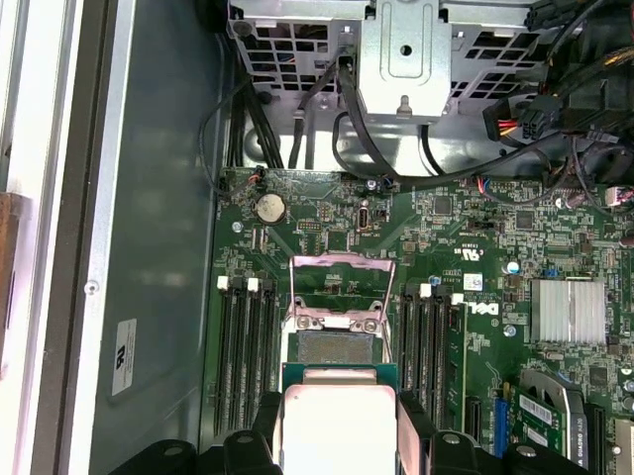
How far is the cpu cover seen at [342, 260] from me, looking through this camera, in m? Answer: 0.265 meters
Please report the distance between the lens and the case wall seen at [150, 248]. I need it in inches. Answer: 7.2 inches
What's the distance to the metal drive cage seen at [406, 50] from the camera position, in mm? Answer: 210 millimeters
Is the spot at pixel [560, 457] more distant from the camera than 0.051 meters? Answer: yes
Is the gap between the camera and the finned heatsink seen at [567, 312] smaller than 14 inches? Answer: yes
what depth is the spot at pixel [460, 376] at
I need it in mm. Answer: 242 millimeters
